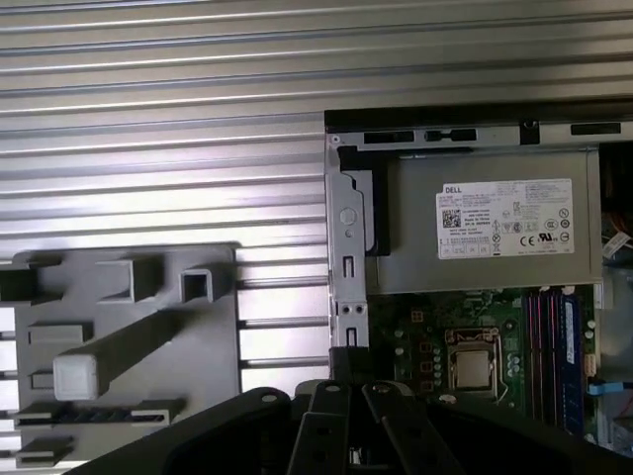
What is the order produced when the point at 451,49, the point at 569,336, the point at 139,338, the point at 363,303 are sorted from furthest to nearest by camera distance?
the point at 451,49, the point at 569,336, the point at 139,338, the point at 363,303

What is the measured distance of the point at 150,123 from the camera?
1.239 ft

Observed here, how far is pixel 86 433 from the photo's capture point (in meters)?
0.38

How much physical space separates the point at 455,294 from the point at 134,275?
0.954 feet

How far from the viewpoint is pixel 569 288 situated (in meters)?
0.34

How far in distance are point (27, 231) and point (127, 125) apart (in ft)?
0.48

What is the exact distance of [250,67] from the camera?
37.3 cm

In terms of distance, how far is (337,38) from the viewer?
0.37 meters

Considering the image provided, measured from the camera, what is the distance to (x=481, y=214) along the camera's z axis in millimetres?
221

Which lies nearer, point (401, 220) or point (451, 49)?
point (401, 220)

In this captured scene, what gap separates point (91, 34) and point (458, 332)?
454 mm

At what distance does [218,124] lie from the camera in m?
0.38

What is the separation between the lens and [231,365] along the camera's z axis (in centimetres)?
37.8

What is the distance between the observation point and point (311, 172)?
375mm

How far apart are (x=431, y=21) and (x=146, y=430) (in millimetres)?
480

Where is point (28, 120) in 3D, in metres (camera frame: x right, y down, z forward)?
(-0.285, -0.120, 0.382)

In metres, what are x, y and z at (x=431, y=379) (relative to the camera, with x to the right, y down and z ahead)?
(0.107, 0.129, 0.363)

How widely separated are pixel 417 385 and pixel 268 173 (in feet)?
0.80

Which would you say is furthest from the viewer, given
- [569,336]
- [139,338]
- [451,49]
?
[451,49]

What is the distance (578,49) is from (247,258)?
0.37 meters

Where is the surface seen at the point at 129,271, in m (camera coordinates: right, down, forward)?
(-0.164, 0.026, 0.339)

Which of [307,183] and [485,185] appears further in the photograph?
[307,183]
